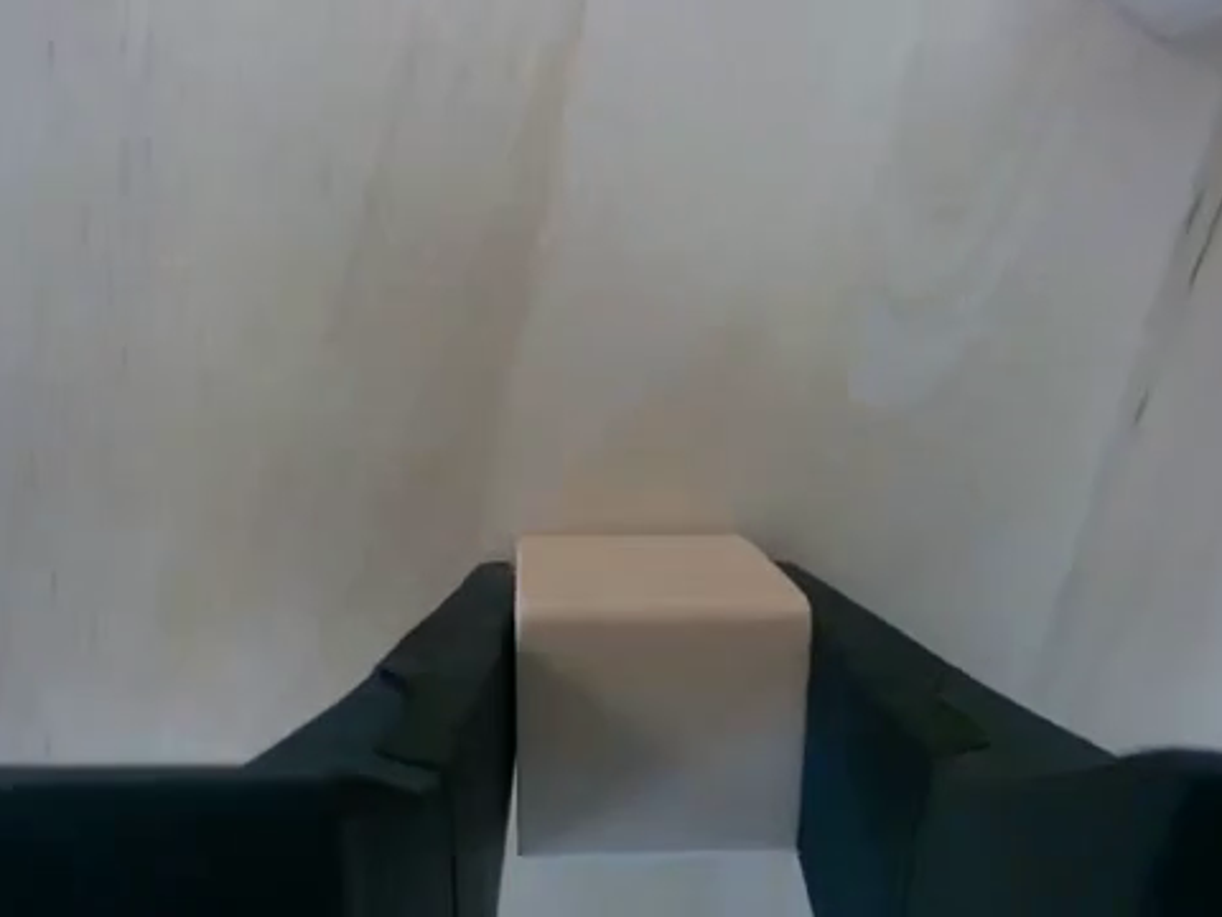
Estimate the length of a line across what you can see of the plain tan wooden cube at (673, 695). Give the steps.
True span ≈ 3.0 cm
Endpoints: (518, 695), (803, 695)
Span in the image = 803 - 518 = 285 px
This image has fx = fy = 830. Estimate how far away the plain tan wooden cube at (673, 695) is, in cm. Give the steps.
Distance = focal length × true span / span in the image = 830 × 3.0 / 285 = 8.7 cm
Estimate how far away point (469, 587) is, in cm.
9.8
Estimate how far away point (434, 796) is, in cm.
5.7
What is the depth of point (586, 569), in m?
0.096
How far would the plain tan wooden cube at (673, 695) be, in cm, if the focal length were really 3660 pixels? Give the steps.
Distance = focal length × true span / span in the image = 3660 × 3.0 / 285 = 38.5 cm
